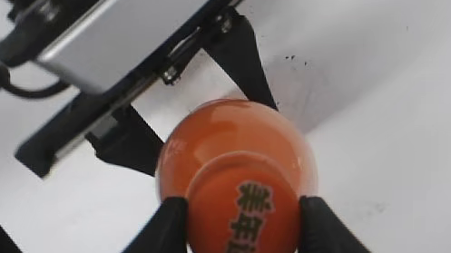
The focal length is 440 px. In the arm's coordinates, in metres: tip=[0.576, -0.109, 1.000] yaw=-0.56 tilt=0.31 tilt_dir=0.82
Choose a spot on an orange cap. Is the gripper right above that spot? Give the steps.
Orange cap: pixel (241, 224)
Spot straight below the gripper: (244, 234)
Gap right in the picture ≈ -0.001 m
Gap up in the picture ≈ 0.006 m
Picture right, in the arm's axes = (cos(yaw), sin(yaw)) = (cos(-0.56), sin(-0.56)) = (0.847, -0.531)
Picture up, in the arm's axes = (-sin(yaw), cos(yaw)) = (0.531, 0.847)
Move = gap right × picture right + gap up × picture up = -0.001 × (0.847, -0.531) + 0.006 × (0.531, 0.847) = (0.002, 0.006) m
Goal = tip + move = (0.576, -0.109) + (0.002, 0.006) = (0.578, -0.103) m
Length of the move = √(0.002² + 0.006²) = 0.006 m
Lined up (within 0.02 m)? 0.006 < 0.02, so yes
